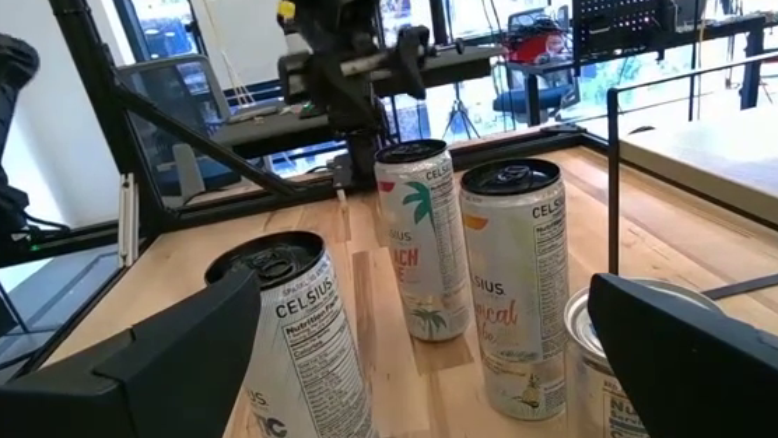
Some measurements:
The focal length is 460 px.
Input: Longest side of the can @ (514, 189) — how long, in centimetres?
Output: It's about 16.1 cm long.
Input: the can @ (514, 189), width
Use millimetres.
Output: My estimate is 53 mm.
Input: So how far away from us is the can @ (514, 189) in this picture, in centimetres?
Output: Roughly 23.2 cm from the viewpoint.
